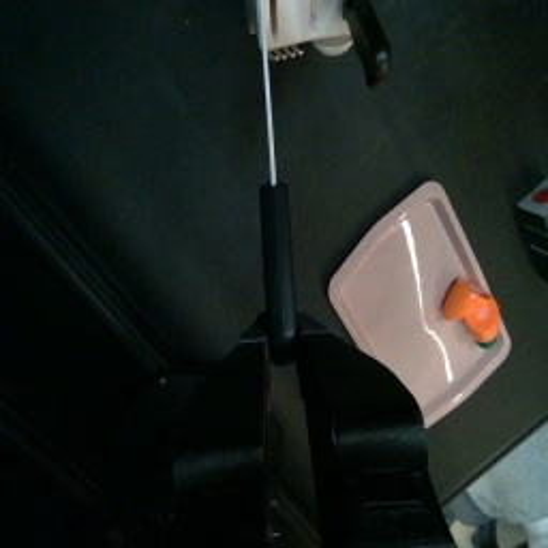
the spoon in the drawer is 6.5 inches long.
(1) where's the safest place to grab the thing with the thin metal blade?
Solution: by its handle
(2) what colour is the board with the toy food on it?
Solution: the board is pale pink.
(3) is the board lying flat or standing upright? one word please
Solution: flat
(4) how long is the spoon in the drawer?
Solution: 6.5 inches
(5) Quick one: pixel (142, 35) or the pink board at (420, 300), which is farther out from the camera?
Solution: The pink board at (420, 300) lies farther out.
